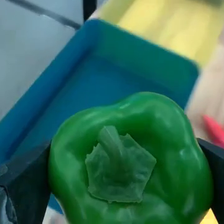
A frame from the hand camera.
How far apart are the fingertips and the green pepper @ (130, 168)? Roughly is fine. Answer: 3 cm, roughly.
